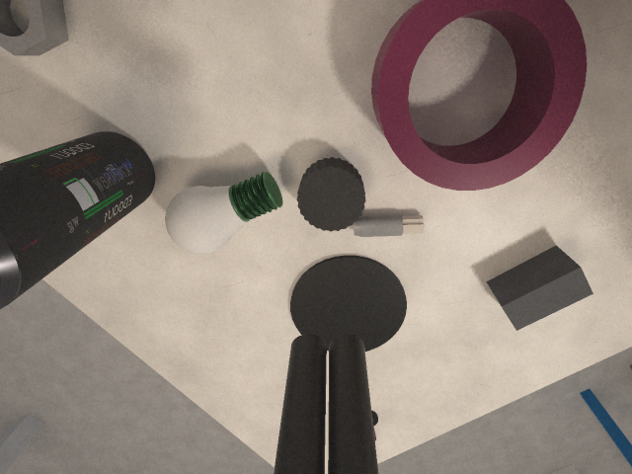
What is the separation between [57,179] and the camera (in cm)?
19.3

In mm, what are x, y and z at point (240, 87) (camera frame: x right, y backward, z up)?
(-47, -250, 95)

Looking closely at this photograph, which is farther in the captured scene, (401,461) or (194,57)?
(401,461)

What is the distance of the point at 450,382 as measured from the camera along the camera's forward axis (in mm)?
348

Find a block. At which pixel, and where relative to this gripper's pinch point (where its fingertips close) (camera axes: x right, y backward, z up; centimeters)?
[539,287], offset (15.3, -11.8, 0.4)

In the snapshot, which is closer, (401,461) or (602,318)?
(602,318)

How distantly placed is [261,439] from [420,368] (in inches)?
6.98

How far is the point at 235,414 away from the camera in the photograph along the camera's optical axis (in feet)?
1.239

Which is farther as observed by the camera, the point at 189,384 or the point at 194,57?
the point at 189,384

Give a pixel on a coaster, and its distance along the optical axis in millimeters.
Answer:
(349,300), 310 millimeters

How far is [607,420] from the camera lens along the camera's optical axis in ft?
4.654

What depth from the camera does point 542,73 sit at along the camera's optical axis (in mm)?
204

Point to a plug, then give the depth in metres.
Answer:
(388, 225), 0.272 metres

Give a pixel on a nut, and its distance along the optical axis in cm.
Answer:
(7, 31), 23.3 cm

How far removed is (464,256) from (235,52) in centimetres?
21.4

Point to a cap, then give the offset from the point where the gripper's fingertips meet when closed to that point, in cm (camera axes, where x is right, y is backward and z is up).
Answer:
(331, 195), offset (0.6, -10.8, 6.7)

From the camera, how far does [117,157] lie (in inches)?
9.41

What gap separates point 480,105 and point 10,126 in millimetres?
309

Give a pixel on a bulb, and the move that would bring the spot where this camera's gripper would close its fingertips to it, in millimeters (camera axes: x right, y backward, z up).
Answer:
(218,211), offset (-65, -103, 56)

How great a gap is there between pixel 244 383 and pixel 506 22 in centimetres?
34.0

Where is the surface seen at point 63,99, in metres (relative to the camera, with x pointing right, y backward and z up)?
(-0.161, -0.261, 0.088)

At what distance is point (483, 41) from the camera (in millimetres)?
230

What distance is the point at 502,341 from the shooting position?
0.325 meters
